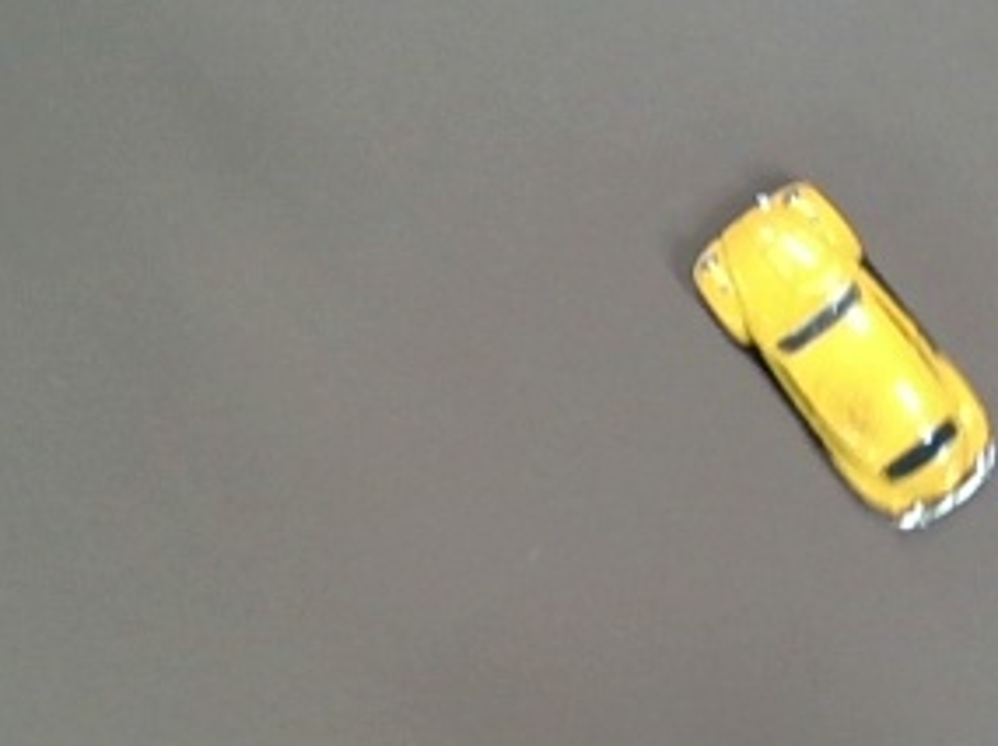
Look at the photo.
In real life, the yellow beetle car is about 10.9 cm long.
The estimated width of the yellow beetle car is 4.3 cm.
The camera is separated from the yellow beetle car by 38.9 cm.
